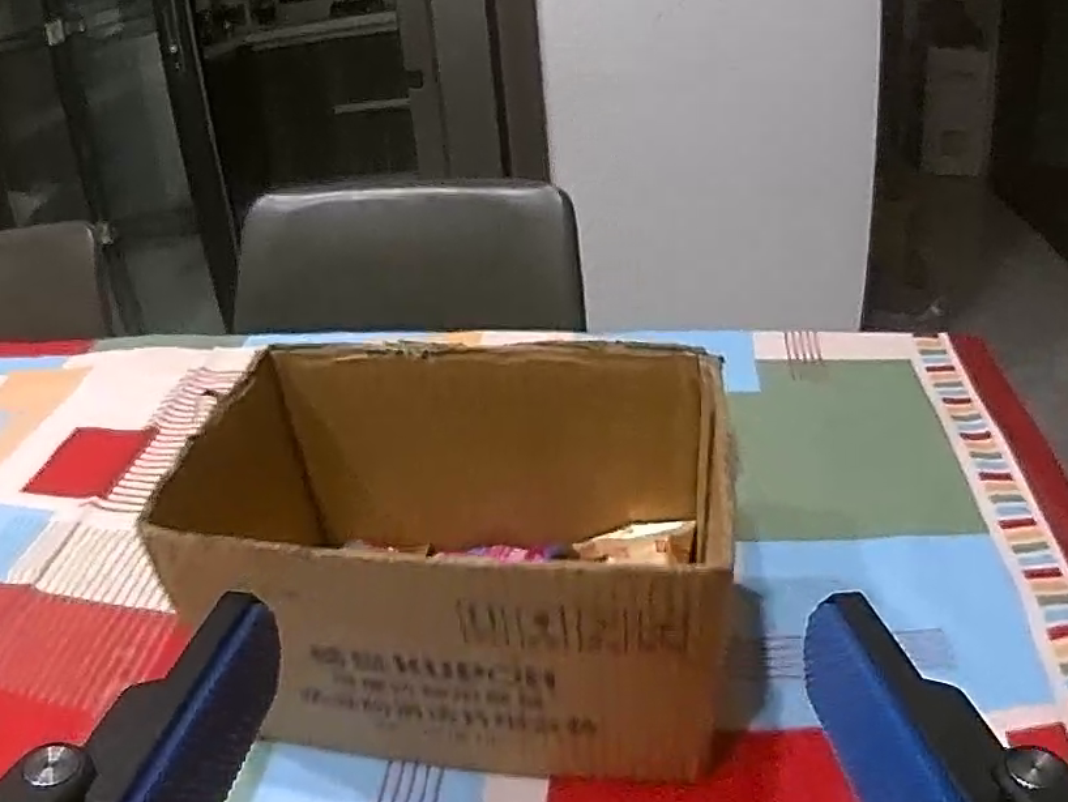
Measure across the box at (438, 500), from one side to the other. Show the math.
Physical size ≈ 20.1 cm
Edges: (428, 761), (445, 346)
Size in the image = √((445 - 428)² + (761 - 346)²) = 415 px
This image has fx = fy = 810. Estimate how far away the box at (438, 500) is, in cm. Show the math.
Depth = focal length × physical size / size in the image = 810 × 20.1 / 415 = 39.2 cm
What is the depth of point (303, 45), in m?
3.236
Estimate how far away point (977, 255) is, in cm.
251.2
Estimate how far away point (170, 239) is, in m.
1.749
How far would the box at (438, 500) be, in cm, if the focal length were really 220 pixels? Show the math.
Depth = focal length × physical size / size in the image = 220 × 20.1 / 415 = 10.7 cm
